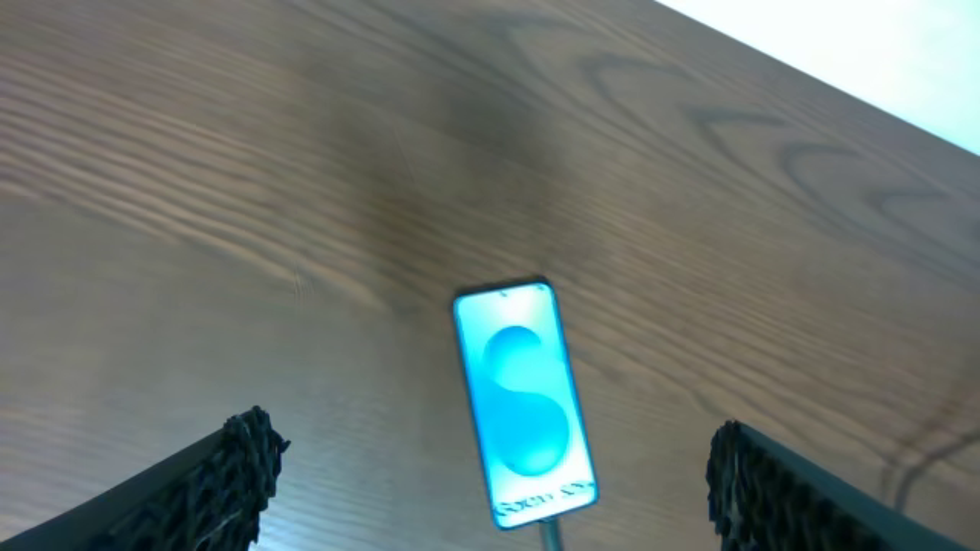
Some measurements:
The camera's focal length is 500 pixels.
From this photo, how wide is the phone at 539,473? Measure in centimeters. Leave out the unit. 7.4
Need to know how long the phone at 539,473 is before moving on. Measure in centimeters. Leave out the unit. 16.0
